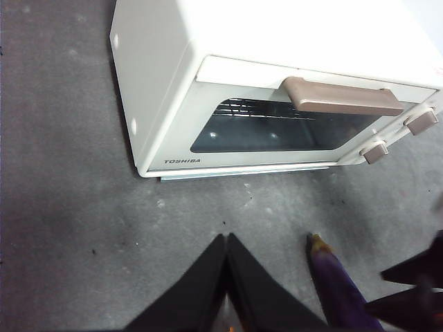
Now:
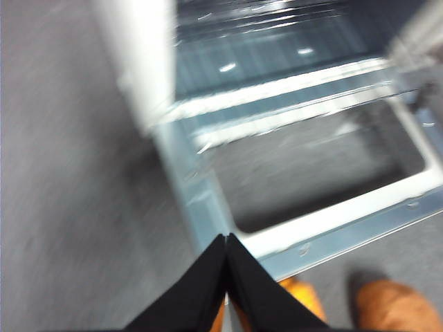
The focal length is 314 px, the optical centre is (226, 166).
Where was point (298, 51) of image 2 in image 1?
[268, 133]
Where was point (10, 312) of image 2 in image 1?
out of view
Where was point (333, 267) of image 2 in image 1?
hidden
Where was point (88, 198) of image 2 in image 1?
[71, 223]
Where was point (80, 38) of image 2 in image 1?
[88, 81]
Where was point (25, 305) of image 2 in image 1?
out of view
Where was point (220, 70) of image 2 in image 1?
[207, 134]
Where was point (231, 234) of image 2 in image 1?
on the gripper
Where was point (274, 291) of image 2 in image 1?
on the gripper
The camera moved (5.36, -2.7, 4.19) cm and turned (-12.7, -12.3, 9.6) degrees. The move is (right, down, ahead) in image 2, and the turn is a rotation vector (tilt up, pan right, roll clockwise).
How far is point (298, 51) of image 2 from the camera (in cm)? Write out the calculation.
In image 1: (268, 133)
Lens distortion: small
With the camera's turn undone = (268, 133) rotated by (12.7, 12.3, -9.6) degrees = (331, 42)
Shift in x = 331 - 298 = 33 px
Pixels from centre = 331 - 226 = 105 px
Depth = (focal length · move right - pixels from centre · move ahead) / shift = (314 · 5.36 - 105 · 4.19) / 33 = (1683.04 - 439.95) / 33 = 1243.09 / 33 = 37.7 cm
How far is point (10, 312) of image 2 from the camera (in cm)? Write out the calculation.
In image 1: out of view, so can't triangulate
Depth by eye ≈ 25.0 cm
